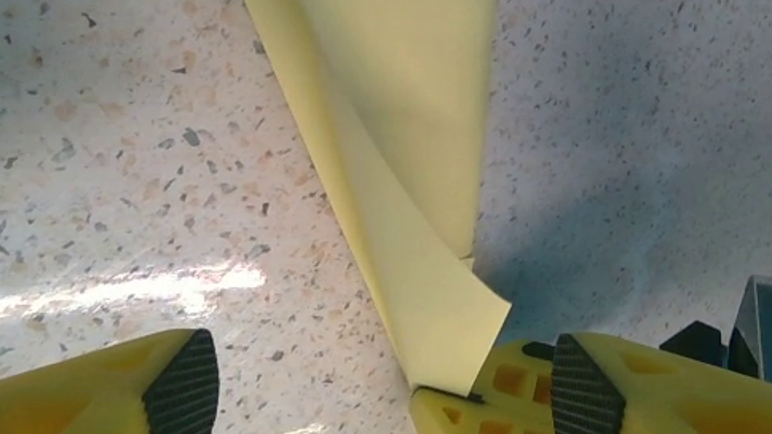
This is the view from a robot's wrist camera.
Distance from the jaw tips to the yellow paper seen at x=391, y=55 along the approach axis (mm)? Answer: 91 millimetres
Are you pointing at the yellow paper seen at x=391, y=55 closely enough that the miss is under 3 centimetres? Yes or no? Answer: yes
